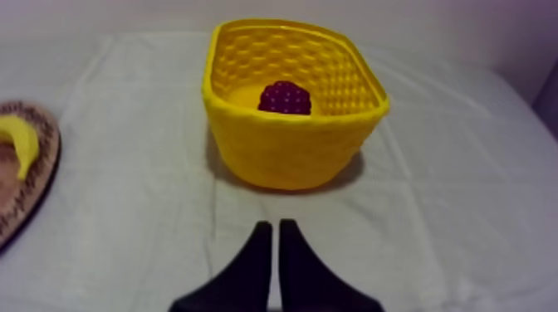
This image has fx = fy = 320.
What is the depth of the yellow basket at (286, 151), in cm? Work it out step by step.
Real span ≈ 15.9 cm
Edge pixels: (203, 93), (379, 118)
Apparent span = sqrt((379 - 203)^2 + (118 - 93)^2) = 178 px
Depth = focal length * real span / apparent span = 320 * 15.9 / 178 = 28.6 cm
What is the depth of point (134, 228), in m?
0.28
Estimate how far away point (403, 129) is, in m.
0.45
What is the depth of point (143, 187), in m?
0.32
